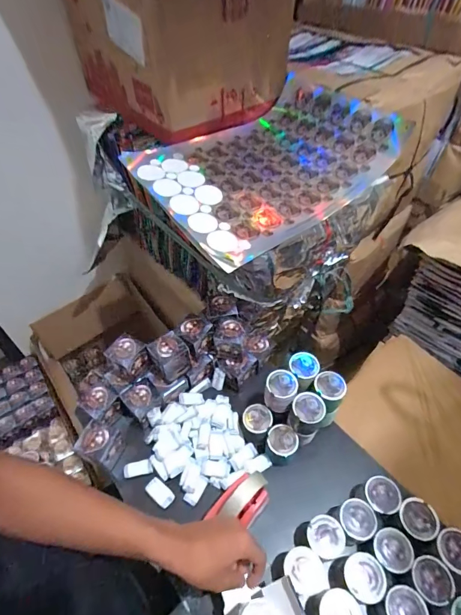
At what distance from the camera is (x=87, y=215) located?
109.3 centimetres

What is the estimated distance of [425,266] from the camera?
3.043 ft

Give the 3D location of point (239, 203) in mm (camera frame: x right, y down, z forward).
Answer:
(16, -184, 618)

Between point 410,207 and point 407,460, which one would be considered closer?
point 407,460

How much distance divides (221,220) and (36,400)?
39.21 inches

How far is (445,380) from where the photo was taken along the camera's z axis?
33.72 inches

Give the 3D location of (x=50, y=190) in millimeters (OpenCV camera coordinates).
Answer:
(-528, -343, 1024)

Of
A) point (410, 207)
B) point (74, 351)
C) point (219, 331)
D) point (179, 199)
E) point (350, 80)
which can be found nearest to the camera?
point (179, 199)

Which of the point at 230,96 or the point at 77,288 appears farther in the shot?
the point at 77,288

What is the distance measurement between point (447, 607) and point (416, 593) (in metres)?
0.049

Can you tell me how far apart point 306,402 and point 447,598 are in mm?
316

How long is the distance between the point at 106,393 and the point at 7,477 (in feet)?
1.036

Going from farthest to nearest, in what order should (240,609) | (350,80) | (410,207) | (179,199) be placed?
(410,207)
(350,80)
(179,199)
(240,609)

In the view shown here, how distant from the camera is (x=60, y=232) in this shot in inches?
42.93

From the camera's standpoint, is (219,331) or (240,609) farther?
(219,331)

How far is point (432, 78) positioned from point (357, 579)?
1014 mm

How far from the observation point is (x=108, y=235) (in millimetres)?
1032

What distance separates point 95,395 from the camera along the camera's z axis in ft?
2.236

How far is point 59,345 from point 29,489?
3.573ft

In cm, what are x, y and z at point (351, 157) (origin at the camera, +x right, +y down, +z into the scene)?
(24.1, -29.9, 69.4)

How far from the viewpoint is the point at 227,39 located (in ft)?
2.414

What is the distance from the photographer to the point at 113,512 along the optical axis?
404mm

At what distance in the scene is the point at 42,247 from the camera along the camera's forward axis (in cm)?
109.2
